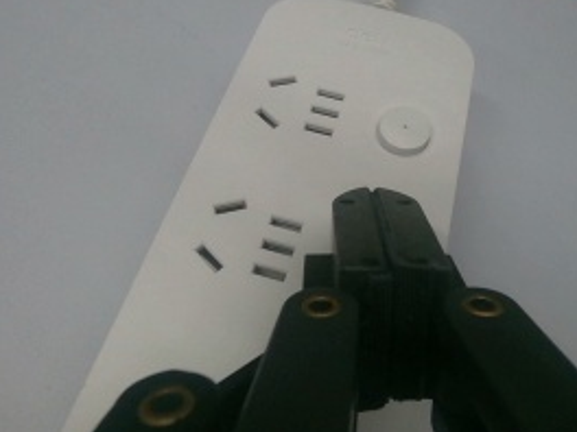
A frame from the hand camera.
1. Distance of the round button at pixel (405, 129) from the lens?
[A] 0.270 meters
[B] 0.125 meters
B
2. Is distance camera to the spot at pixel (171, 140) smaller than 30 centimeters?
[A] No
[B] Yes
B
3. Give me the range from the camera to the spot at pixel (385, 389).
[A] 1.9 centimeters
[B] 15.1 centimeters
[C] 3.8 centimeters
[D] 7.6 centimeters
D
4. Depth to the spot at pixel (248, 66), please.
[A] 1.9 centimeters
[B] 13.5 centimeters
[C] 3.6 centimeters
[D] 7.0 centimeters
B
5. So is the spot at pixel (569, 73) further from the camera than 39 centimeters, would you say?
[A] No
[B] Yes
A
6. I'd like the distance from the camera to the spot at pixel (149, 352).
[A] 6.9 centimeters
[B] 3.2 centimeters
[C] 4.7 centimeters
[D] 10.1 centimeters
D
